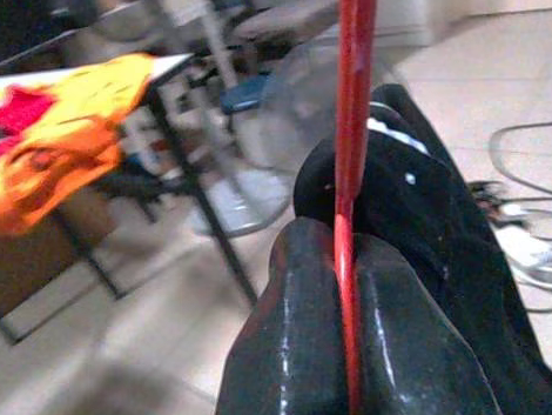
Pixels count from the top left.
From the lens, pixel column 358, row 376 is about 0.061 meters away.
The range from the camera to pixel column 167, row 71 is 0.740 meters.
Pixel column 167, row 71 and pixel column 213, row 222 sit about 0.294 meters from each other.
